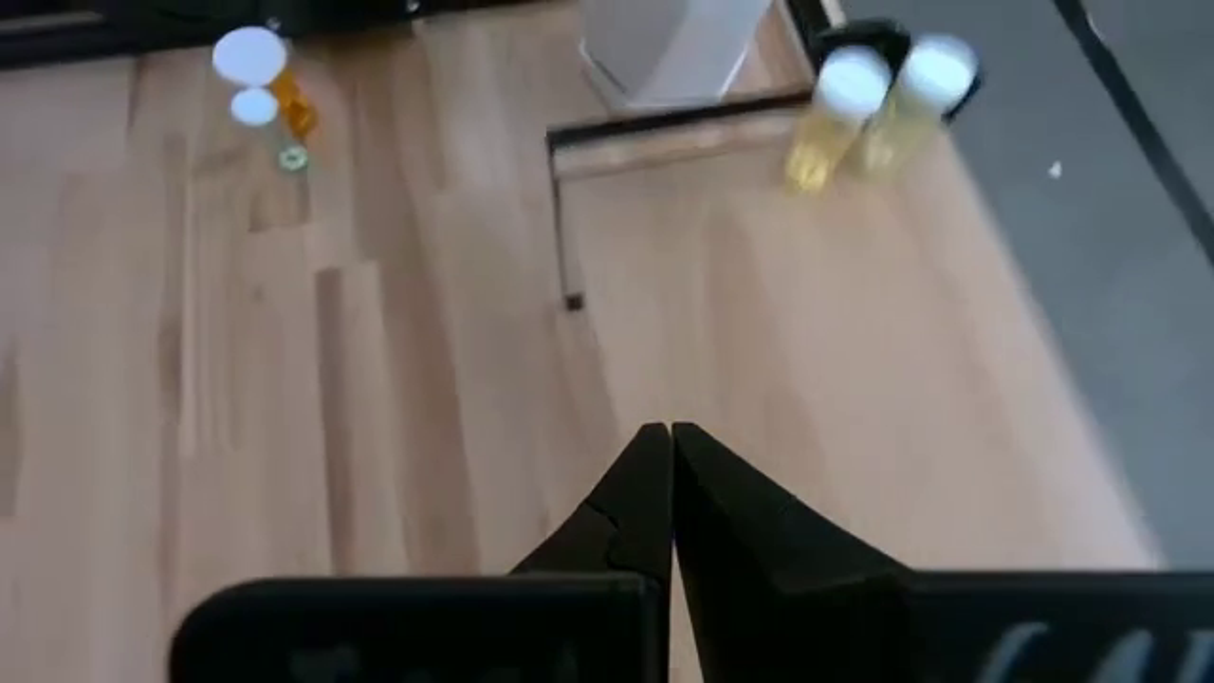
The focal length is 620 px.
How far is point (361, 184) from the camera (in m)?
0.452
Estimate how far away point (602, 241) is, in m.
0.277
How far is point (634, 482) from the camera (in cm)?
7.9
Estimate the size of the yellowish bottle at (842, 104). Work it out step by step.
Real size ≈ 6.7 cm
Endpoints: (799, 191), (869, 50)
Size in pixels = √((869 − 799)² + (191 − 50)²) = 157 px
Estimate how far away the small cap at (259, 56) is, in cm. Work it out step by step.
Real size ≈ 4.7 cm
Endpoints: (213, 56), (285, 56)
Size in pixels = 285 − 213 = 72 px
Depth = focal length × real size / size in pixels = 620 × 4.7 / 72 = 40.5 cm
